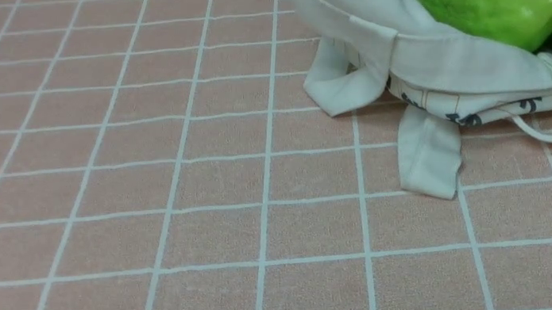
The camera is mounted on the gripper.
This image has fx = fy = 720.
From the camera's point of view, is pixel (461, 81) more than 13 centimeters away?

yep

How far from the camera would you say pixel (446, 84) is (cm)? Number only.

32.4

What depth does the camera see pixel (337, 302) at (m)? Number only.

0.290

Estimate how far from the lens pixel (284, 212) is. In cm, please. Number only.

33.7

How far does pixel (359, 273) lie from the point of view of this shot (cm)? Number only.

30.1

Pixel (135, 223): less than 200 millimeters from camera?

nope

